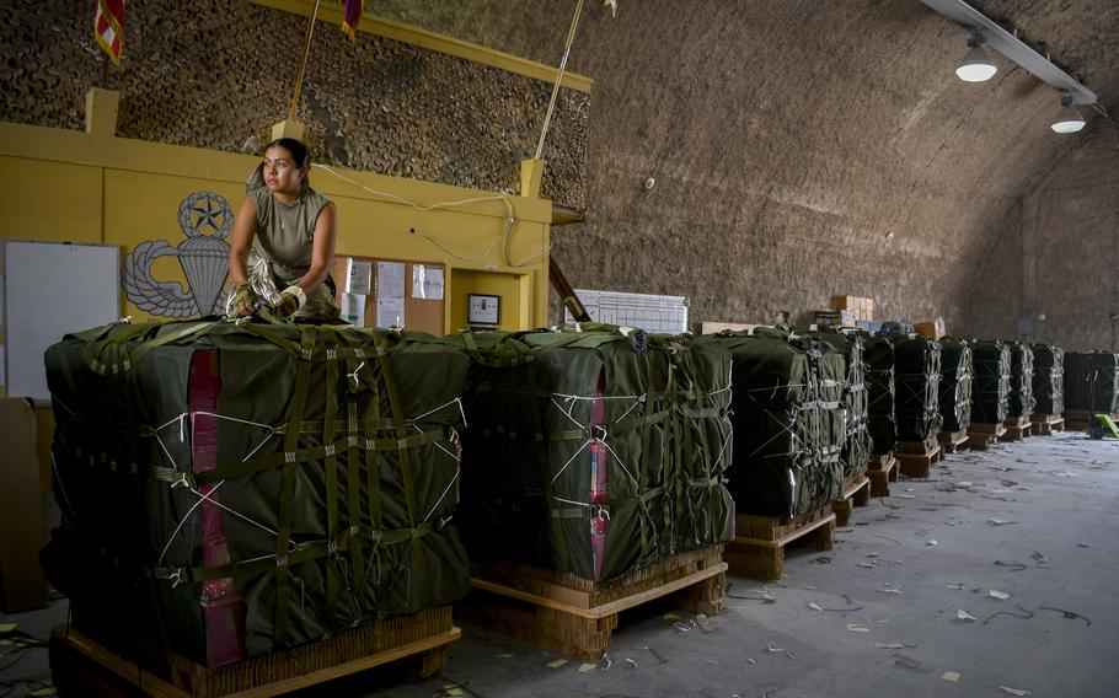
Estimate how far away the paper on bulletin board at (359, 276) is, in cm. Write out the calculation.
Edges: (358, 259), (358, 294)
True span ≈ 32.8 cm
Span in the image = 294 - 259 = 35 px
Focal length ≈ 830 px
Distance = focal length × true span / span in the image = 830 × 32.8 / 35 = 777.8 cm
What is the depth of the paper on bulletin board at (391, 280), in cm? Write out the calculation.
Edges: (390, 261), (390, 299)
True span ≈ 35.5 cm
Span in the image = 299 - 261 = 38 px
Distance = focal length × true span / span in the image = 830 × 35.5 / 38 = 775.4 cm
